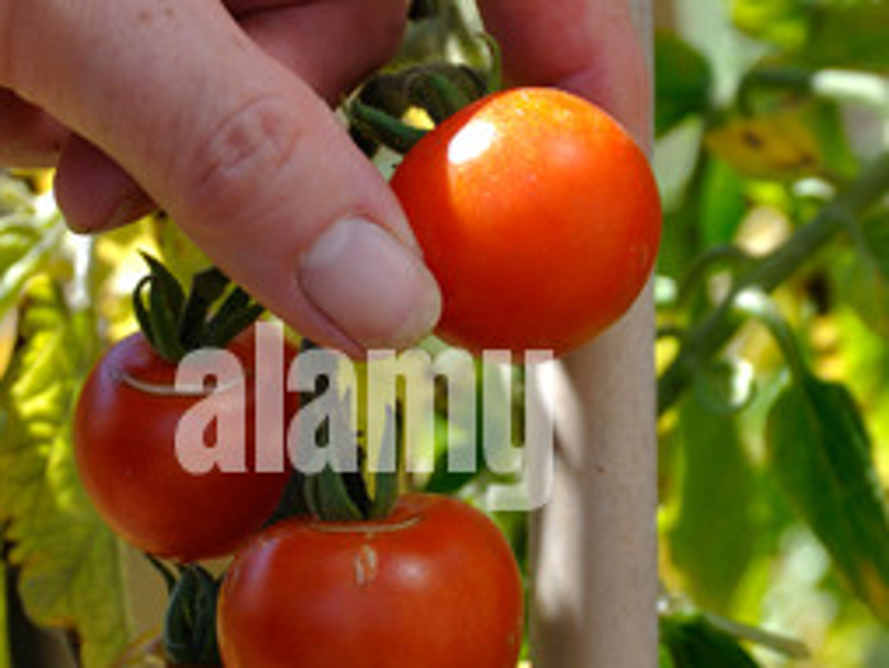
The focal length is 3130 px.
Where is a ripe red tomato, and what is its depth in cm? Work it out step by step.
Location: (372, 631)
Edge pixels: (225, 662), (519, 599)
Apparent size = √((519 - 225)² + (662 - 599)²) = 301 px
True size ≈ 3.6 cm
Depth = focal length × true size / apparent size = 3130 × 3.6 / 301 = 37.4 cm
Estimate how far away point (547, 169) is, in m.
0.36
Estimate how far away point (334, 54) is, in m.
0.43
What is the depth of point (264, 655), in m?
0.37
